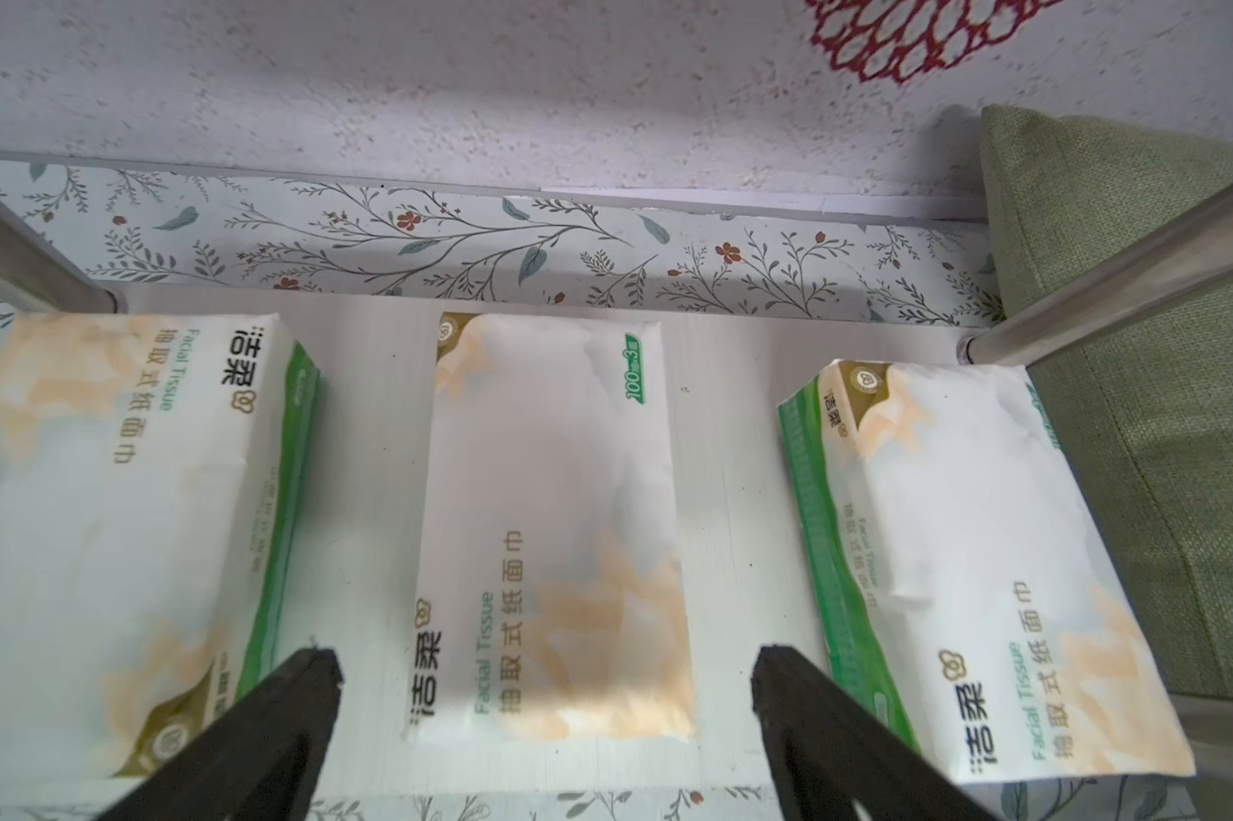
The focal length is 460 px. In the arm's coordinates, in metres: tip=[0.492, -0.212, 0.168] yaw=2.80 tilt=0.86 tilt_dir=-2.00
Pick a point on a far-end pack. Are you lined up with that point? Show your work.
Far-end pack: at (106, 503)
Spot straight below the gripper: (544, 654)
Gap right in the picture ≈ -0.130 m
Gap up in the picture ≈ 0.040 m
Picture right, in the arm's axes = (cos(yaw), sin(yaw)) = (cos(2.80), sin(2.80)) = (-0.942, 0.335)
Picture up, in the arm's axes = (-sin(yaw), cos(yaw)) = (-0.335, -0.942)
Move = gap right × picture right + gap up × picture up = -0.130 × (-0.942, 0.335) + 0.040 × (-0.335, -0.942) = (0.109, -0.081) m
Goal = tip + move = (0.492, -0.212) + (0.109, -0.081) = (0.601, -0.293) m
Length of the move = √(0.109² + (-0.081)²) = 0.136 m
Lined up (within 0.02 m)? 0.136 ≥ 0.02, so no
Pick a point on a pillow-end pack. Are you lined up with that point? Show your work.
Pillow-end pack: at (968, 560)
Spot straight below the gripper: (544, 654)
Gap right in the picture ≈ 0.138 m
Gap up in the picture ≈ 0.025 m
Picture right, in the arm's axes = (cos(yaw), sin(yaw)) = (cos(2.80), sin(2.80)) = (-0.942, 0.335)
Picture up, in the arm's axes = (-sin(yaw), cos(yaw)) = (-0.335, -0.942)
Move = gap right × picture right + gap up × picture up = 0.138 × (-0.942, 0.335) + 0.025 × (-0.335, -0.942) = (-0.138, 0.023) m
Goal = tip + move = (0.492, -0.212) + (-0.138, 0.023) = (0.354, -0.189) m
Length of the move = √((-0.138)² + 0.023²) = 0.140 m
Lined up (within 0.02 m)? 0.140 ≥ 0.02, so no
